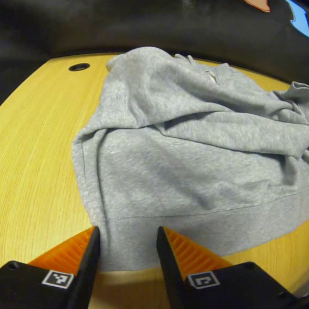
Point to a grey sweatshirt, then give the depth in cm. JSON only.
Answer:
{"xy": [196, 162], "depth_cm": 18.2}

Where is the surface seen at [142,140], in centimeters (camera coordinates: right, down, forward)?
(-1.2, -1.7, 18.8)

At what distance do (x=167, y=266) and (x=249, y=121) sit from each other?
0.687 feet

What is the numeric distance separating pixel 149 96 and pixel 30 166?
17.3cm

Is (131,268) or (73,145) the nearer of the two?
(131,268)

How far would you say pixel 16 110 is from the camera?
0.234 metres

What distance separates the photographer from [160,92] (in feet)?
0.657

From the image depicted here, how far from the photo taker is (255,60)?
0.455 metres

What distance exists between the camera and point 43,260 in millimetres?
68

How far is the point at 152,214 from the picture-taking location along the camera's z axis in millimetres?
143

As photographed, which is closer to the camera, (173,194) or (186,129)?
(173,194)

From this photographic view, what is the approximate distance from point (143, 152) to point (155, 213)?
0.232 ft

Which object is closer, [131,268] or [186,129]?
[131,268]

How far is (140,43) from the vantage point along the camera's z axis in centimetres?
40.9

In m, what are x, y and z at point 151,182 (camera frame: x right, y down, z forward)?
(-0.002, 0.031, 0.162)

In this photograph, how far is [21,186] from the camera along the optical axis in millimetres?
150

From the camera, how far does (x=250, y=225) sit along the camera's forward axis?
0.467ft

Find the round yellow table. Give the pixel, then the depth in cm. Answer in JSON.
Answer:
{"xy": [18, 179], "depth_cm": 15.5}

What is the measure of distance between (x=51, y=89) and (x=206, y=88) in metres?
0.288
